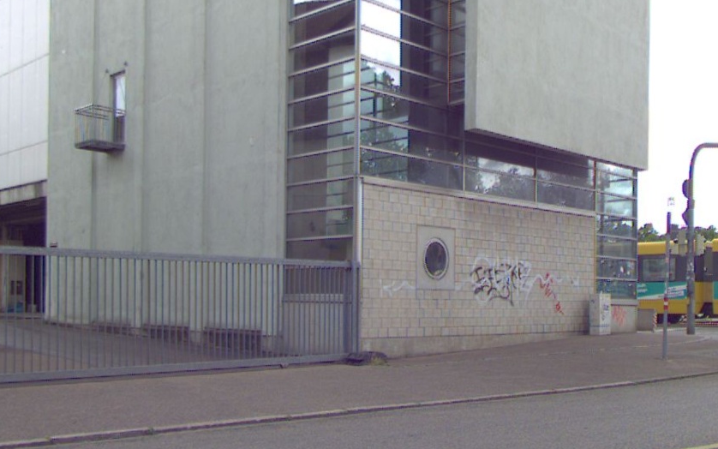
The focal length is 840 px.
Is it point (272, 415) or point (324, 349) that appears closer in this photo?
point (272, 415)

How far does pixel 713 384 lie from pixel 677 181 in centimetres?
1529

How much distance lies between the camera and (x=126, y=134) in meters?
24.3

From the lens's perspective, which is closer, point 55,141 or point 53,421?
point 53,421

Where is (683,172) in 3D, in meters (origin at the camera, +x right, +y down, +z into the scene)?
(10.16, -1.53, 26.55)

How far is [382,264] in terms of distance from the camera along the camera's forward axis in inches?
715

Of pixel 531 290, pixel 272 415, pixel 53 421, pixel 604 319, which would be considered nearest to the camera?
pixel 53 421

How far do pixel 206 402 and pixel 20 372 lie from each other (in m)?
3.48

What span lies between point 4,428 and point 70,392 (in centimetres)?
228

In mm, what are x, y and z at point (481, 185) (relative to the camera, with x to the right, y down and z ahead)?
(3017, -903, 20733)

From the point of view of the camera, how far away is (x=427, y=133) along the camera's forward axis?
20.3 meters

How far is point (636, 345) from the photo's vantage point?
60.1 feet

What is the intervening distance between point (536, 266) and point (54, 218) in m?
15.3

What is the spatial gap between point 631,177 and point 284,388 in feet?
56.8

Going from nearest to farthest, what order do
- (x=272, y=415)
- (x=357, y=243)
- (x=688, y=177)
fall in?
(x=272, y=415) < (x=357, y=243) < (x=688, y=177)

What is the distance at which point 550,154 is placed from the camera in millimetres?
22853

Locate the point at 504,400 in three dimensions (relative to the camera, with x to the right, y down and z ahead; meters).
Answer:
(1.92, 2.24, 11.02)

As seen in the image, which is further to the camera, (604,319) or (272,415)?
(604,319)

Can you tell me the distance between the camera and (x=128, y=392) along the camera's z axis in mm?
11236

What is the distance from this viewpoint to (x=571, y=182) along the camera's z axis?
23775 mm

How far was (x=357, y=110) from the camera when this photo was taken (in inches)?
709

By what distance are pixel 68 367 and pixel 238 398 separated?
3349 millimetres

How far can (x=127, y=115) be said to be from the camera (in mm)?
24301
